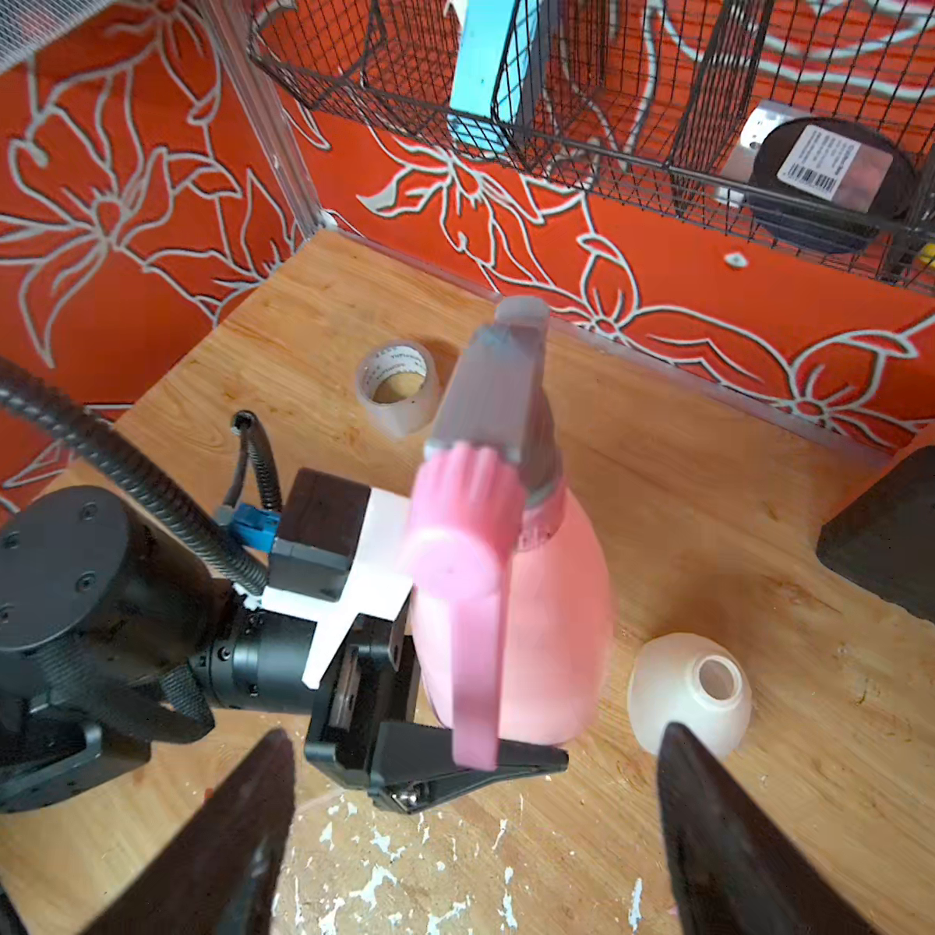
**Question:** Quick one: lateral offset from the jaws to the four-screw round cap at (40, 567)?
**Answer:** left by 149 mm

**Question:** How far ahead along the tool axis is the four-screw round cap at (40, 567) from the TCP?
**Answer:** 78 mm

